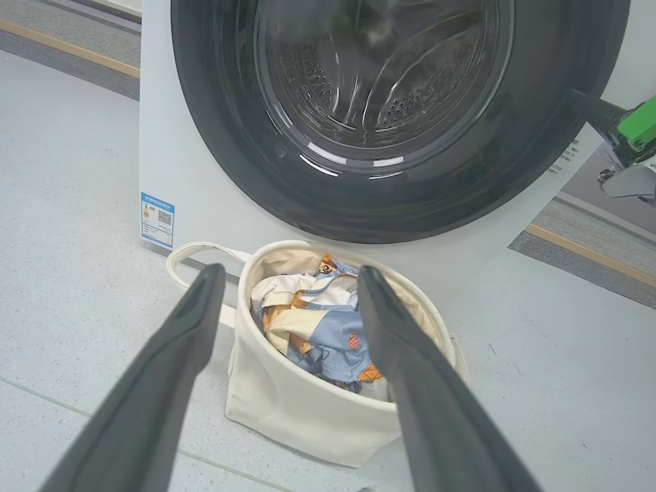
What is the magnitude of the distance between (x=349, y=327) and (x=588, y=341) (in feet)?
3.008

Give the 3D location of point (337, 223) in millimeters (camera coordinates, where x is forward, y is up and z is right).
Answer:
(503, 35, 12)

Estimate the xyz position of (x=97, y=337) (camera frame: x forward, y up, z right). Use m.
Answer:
(0.528, -0.155, -0.388)

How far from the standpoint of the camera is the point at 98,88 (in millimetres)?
1158

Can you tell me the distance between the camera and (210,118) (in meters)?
0.443

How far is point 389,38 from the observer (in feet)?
1.343

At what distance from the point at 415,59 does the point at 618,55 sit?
20.4 centimetres

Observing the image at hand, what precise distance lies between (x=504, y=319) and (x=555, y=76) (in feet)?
2.349

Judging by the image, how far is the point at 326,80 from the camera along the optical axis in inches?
17.95

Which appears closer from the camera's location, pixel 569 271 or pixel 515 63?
pixel 515 63

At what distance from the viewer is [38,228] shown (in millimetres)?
646

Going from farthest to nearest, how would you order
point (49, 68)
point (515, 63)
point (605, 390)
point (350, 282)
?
point (49, 68) > point (605, 390) > point (350, 282) > point (515, 63)

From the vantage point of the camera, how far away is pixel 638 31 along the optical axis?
33.4 centimetres

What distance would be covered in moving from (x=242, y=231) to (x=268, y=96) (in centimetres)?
24.6

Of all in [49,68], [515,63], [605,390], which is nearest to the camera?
[515,63]

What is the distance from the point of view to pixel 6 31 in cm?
112.2

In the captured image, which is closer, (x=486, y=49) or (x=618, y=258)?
(x=486, y=49)

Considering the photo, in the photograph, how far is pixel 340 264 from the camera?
0.544 metres

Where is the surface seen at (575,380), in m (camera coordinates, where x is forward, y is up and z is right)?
(0.840, -0.326, 0.597)

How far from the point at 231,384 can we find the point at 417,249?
350mm

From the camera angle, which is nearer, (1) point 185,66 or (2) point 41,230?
(1) point 185,66

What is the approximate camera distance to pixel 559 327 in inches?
38.44

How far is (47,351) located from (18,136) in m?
0.718
